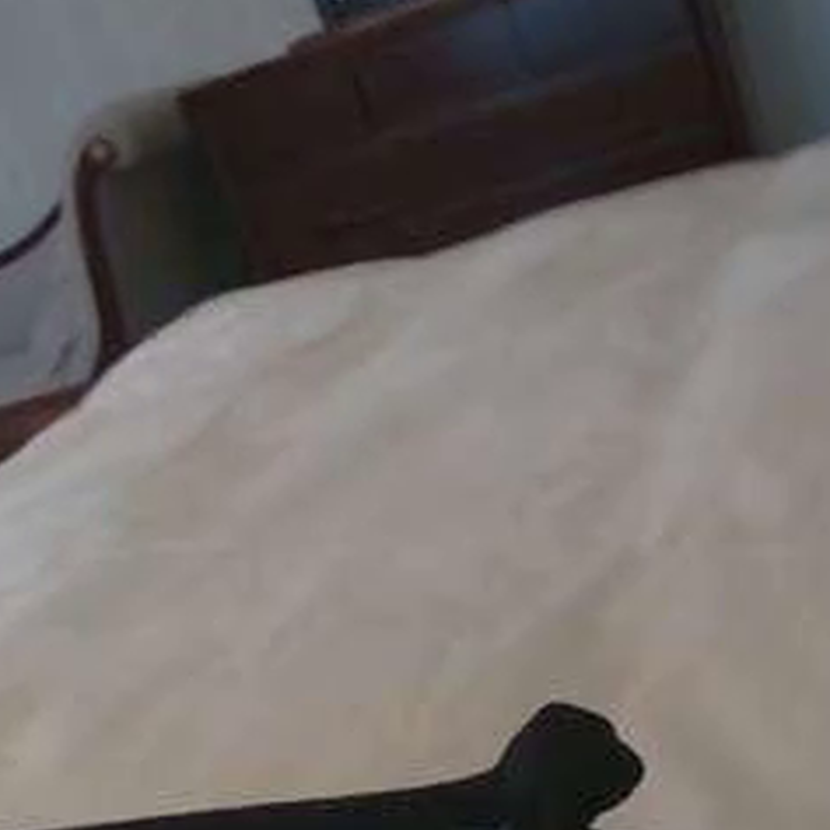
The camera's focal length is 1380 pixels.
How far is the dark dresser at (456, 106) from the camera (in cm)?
294.3
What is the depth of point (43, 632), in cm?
70.9
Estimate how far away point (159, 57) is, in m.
3.43
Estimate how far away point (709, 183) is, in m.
1.32
